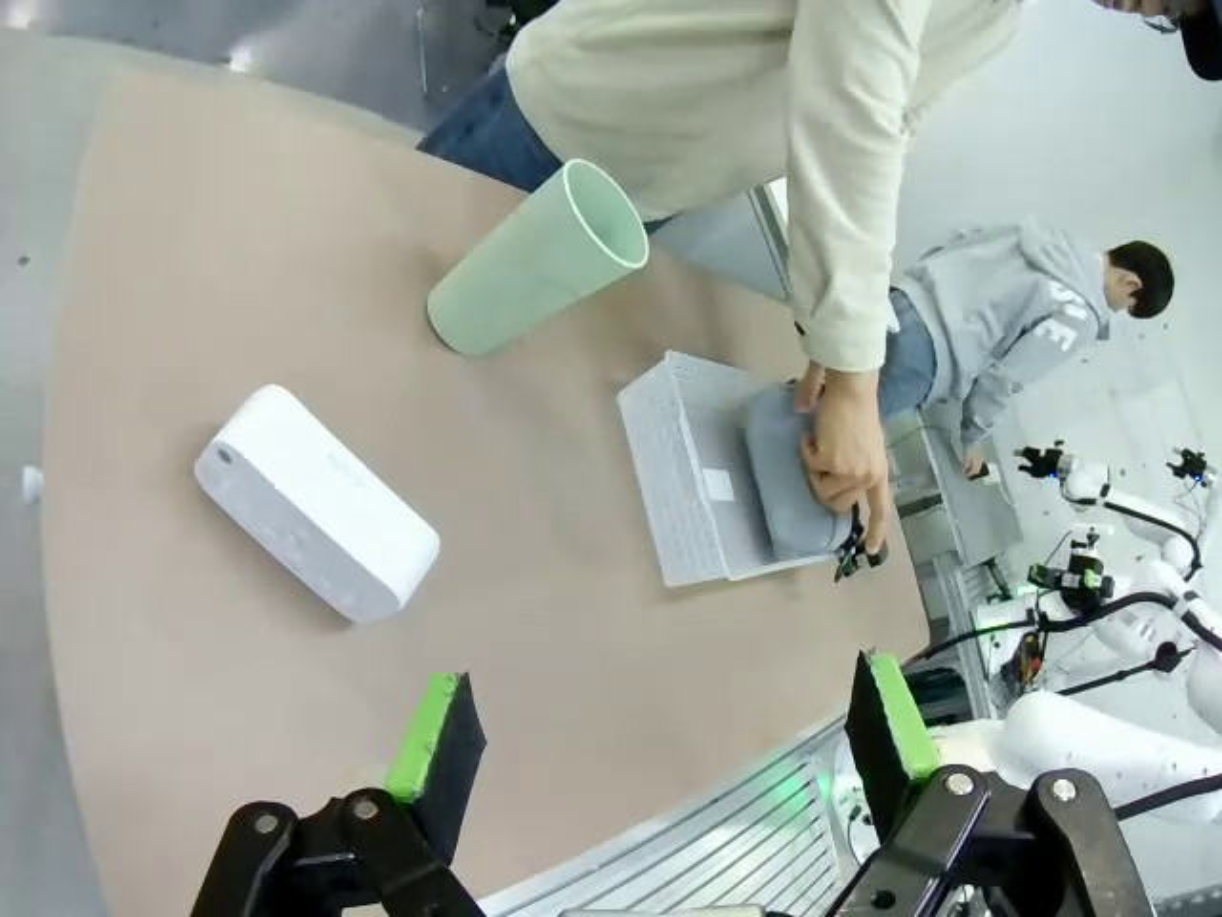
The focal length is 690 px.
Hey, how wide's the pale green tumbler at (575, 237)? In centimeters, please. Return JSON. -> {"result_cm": 7.5}
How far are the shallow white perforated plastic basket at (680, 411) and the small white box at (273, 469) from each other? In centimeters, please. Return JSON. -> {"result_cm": 36.6}
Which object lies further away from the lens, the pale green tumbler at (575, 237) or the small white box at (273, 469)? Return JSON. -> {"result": "pale green tumbler"}
